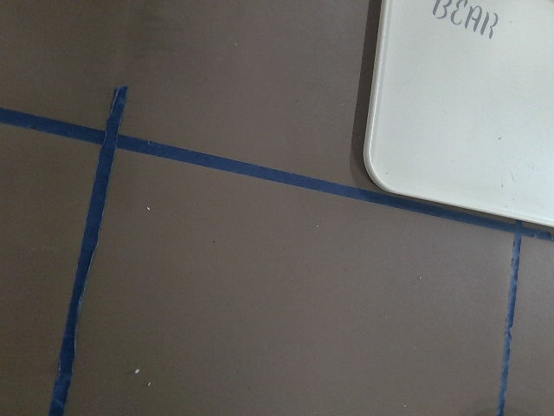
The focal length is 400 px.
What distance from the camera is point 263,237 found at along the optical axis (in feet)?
1.046

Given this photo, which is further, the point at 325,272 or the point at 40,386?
the point at 325,272

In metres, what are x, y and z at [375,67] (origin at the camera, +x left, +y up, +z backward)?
(-0.087, 0.127, -0.358)

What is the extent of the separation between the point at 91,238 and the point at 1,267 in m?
0.056

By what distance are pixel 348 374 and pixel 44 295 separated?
0.242 m

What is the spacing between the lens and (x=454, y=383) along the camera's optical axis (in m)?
0.382

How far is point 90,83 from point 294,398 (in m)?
0.282

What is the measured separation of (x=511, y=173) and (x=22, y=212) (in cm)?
43.3

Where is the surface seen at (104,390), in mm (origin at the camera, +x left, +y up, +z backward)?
(119, -123, -275)

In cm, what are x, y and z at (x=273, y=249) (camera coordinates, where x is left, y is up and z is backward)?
(0.3, -3.1, -32.1)

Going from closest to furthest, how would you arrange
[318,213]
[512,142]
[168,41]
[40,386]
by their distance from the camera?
[40,386], [168,41], [318,213], [512,142]

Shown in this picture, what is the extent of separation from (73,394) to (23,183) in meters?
0.144

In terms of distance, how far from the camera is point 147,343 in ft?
0.938

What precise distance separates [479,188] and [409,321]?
0.149 m

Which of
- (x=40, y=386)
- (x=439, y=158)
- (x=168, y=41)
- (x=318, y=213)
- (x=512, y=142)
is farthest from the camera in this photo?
(x=512, y=142)

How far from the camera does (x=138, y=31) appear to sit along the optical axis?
29.0 cm

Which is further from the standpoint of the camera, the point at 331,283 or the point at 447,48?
the point at 447,48

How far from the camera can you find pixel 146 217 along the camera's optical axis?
0.288 meters

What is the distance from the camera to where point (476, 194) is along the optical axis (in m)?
0.393

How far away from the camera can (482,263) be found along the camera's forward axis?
39.8 centimetres

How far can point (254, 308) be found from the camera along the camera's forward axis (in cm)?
31.5

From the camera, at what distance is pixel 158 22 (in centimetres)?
29.6
